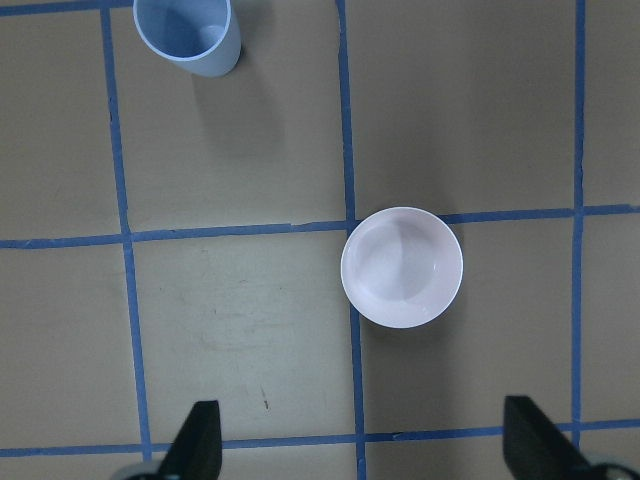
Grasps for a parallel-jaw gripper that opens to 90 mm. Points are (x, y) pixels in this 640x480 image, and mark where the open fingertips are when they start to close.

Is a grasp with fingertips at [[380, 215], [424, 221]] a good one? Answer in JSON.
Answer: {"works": false, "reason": "too_narrow"}

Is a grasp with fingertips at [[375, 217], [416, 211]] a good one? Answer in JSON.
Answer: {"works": false, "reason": "too_narrow"}

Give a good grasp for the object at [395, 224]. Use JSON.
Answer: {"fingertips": [[415, 276], [465, 291]]}

